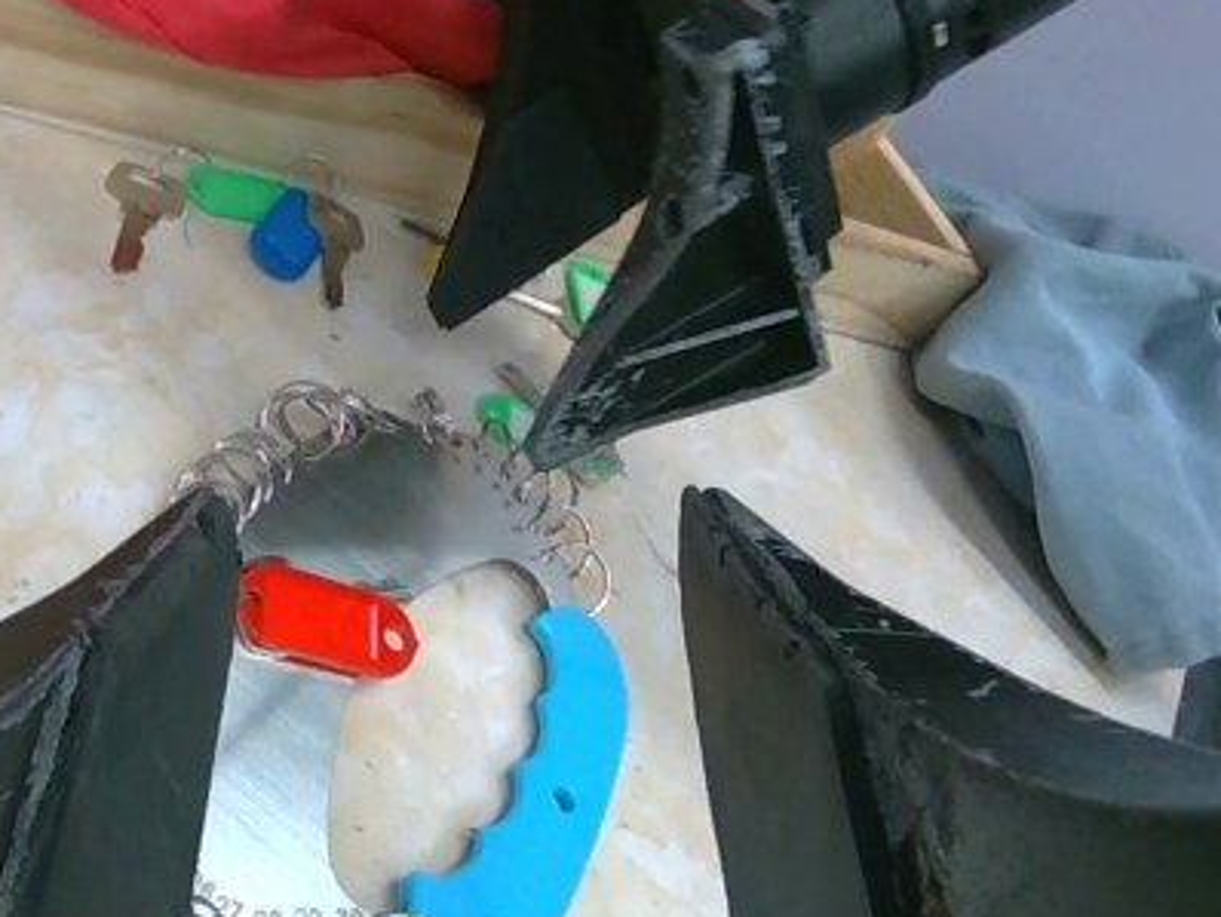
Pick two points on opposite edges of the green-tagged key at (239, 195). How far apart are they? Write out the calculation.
True size ~ 3.0 cm
Endpoints: (186, 185), (274, 202)
Size in pixels = sqrt((274 - 186)**2 + (202 - 185)**2) = 90 px
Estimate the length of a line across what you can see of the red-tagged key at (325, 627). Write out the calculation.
True size ~ 2.2 cm
Endpoints: (313, 667), (339, 582)
Size in pixels = sqrt((339 - 313)**2 + (667 - 582)**2) = 89 px
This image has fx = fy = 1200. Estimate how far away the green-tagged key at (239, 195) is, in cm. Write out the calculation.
Depth = focal length * true size / size in pixels = 1200 * 3.0 / 90 = 40.0 cm
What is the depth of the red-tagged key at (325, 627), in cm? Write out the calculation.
Depth = focal length * true size / size in pixels = 1200 * 2.2 / 89 = 29.7 cm
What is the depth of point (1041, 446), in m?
0.486
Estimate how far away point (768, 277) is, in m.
0.292
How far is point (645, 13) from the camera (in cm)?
29.2
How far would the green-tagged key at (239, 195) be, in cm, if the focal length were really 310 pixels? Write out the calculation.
Depth = focal length * true size / size in pixels = 310 * 3.0 / 90 = 10.3 cm
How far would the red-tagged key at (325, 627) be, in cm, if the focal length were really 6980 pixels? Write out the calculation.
Depth = focal length * true size / size in pixels = 6980 * 2.2 / 89 = 172.5 cm
